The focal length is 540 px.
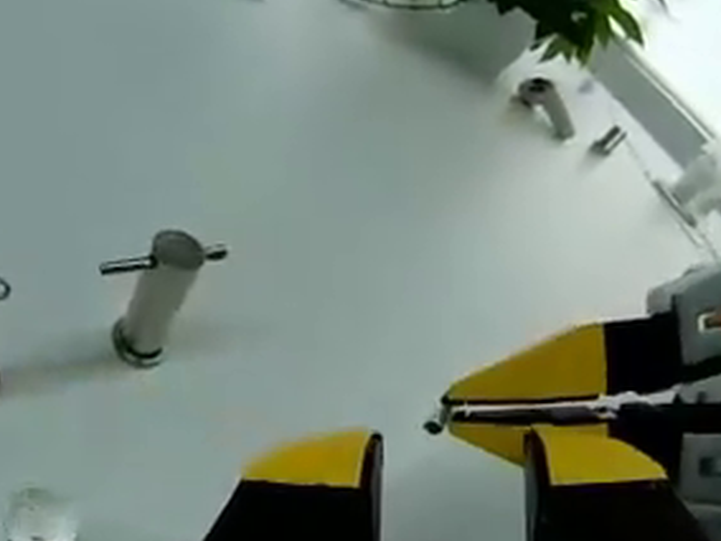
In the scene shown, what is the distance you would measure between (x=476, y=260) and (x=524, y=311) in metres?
0.057

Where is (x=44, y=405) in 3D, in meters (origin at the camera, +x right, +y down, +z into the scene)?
(-0.123, 0.055, 0.178)

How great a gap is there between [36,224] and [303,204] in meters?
0.174

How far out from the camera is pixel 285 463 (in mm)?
102

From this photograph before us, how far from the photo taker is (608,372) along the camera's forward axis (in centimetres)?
13.6

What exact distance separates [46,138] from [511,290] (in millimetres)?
352

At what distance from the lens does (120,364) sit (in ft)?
0.689

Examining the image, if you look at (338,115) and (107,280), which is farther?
(338,115)

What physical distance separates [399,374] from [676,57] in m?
2.386

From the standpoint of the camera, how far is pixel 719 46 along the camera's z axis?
6.003 feet

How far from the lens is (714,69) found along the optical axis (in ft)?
6.144

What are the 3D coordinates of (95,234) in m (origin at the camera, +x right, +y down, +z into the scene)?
(-0.130, -0.013, 0.240)

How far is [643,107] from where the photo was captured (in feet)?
6.765

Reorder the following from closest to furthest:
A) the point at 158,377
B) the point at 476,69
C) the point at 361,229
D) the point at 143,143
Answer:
the point at 158,377 < the point at 143,143 < the point at 361,229 < the point at 476,69

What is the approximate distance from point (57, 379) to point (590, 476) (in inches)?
7.54

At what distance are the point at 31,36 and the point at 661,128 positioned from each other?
236.7cm

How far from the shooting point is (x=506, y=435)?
0.471 feet

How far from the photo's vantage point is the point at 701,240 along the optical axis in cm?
103.9

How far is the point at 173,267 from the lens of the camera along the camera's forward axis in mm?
178

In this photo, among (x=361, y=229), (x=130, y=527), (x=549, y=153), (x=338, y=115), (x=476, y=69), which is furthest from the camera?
(x=476, y=69)

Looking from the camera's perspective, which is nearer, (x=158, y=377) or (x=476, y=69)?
(x=158, y=377)

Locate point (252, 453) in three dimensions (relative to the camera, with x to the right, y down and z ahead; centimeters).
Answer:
(-4.8, 7.9, 22.0)

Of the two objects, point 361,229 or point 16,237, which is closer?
point 16,237
